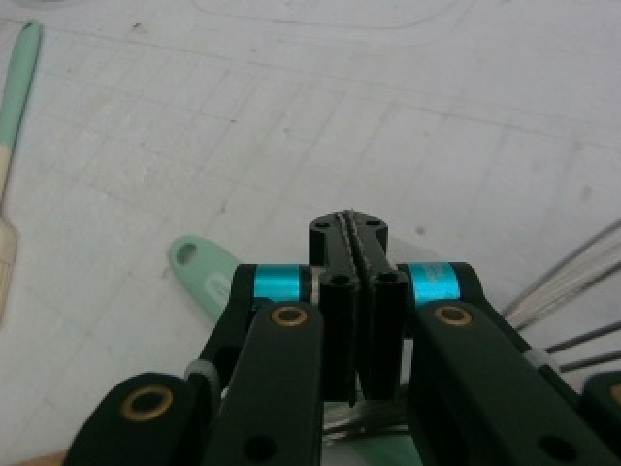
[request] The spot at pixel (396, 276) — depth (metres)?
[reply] around 0.08 metres
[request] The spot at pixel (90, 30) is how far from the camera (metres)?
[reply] around 0.24 metres
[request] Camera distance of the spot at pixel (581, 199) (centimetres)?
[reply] around 11 centimetres
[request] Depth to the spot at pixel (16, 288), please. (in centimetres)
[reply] around 16 centimetres
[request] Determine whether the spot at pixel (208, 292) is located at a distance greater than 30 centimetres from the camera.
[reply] no
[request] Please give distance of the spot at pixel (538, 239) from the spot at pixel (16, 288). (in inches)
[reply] around 7 inches
